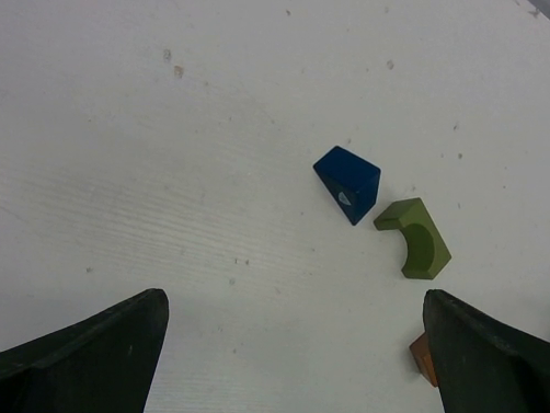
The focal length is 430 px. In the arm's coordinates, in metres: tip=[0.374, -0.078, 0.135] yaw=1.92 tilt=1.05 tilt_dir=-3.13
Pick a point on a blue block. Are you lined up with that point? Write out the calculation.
Blue block: pixel (348, 182)
Spot straight below the gripper: (189, 309)
Error right in the image ≈ 0.104 m
Error up in the image ≈ 0.090 m
Image right, in the arm's axes = (cos(yaw), sin(yaw)) = (cos(1.92), sin(1.92)) = (-0.342, 0.940)
Image up, in the arm's axes = (-sin(yaw), cos(yaw)) = (-0.940, -0.342)
Move = error right × image right + error up × image up = 0.104 × (-0.342, 0.940) + 0.090 × (-0.940, -0.342) = (-0.120, 0.067) m
Goal = tip + move = (0.374, -0.078) + (-0.120, 0.067) = (0.254, -0.011) m
Distance to move = √((-0.120)² + 0.067²) = 0.137 m
Lined up (within 0.02 m)? 0.137 ≥ 0.02, so no
